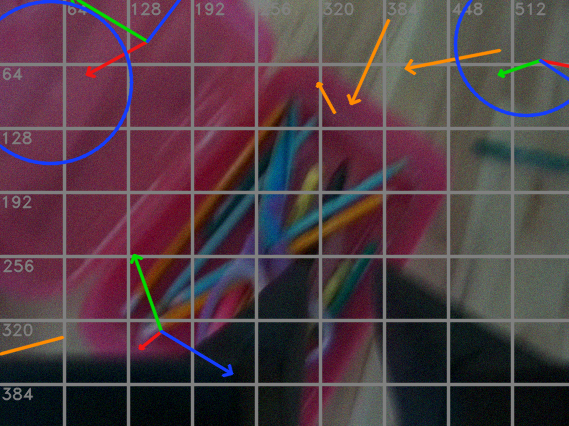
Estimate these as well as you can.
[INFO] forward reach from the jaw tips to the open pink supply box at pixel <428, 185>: 17 cm
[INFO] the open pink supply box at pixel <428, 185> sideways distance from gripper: right 7 cm
